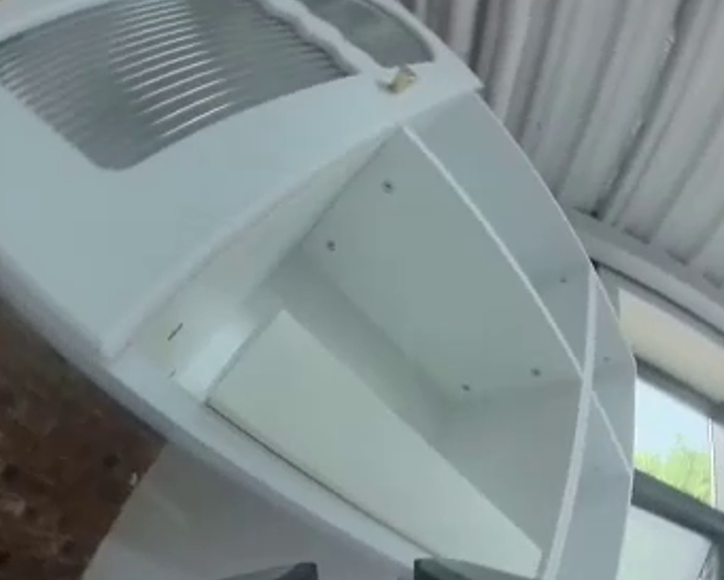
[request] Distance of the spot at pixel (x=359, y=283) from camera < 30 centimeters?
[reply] No
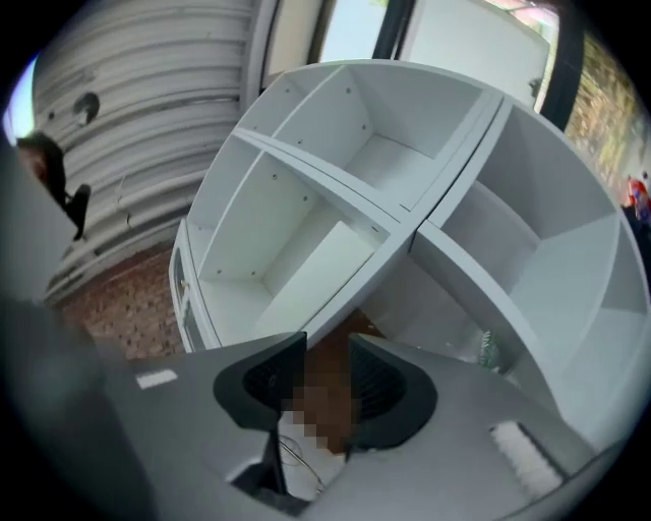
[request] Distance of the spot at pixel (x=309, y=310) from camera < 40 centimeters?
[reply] Yes
